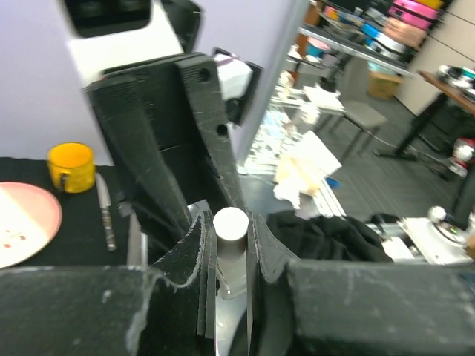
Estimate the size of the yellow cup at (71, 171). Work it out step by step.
Real span ≈ 11.4 cm
Edge pixels: (68, 142), (74, 193)
Span in the image = √((74 − 68)² + (193 − 142)²) = 51 px
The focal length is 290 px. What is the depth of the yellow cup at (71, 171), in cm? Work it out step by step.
Depth = focal length × real span ÷ span in the image = 290 × 11.4 ÷ 51 = 64.8 cm
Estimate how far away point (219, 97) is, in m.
0.16
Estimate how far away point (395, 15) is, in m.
3.25
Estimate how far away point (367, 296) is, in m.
0.03
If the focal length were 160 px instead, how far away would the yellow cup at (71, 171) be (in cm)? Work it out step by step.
Depth = focal length × real span ÷ span in the image = 160 × 11.4 ÷ 51 = 35.8 cm
